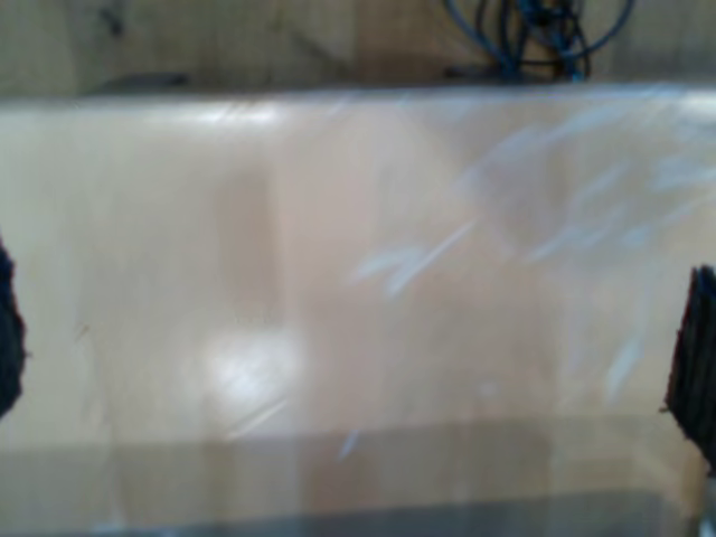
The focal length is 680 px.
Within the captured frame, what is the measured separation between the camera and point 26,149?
0.729ft

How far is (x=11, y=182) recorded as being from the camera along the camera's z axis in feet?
0.740
